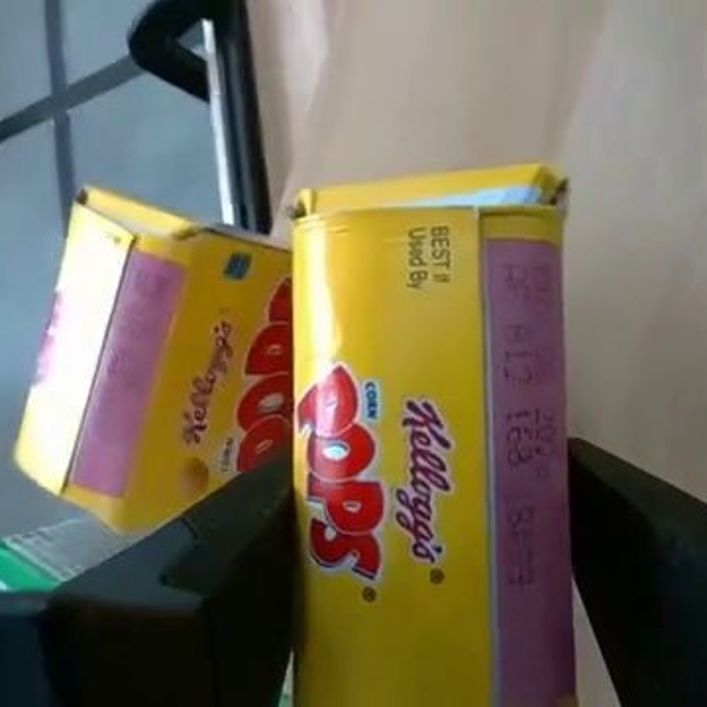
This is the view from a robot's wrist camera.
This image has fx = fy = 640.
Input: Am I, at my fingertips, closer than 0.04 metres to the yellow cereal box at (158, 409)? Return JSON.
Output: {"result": false}
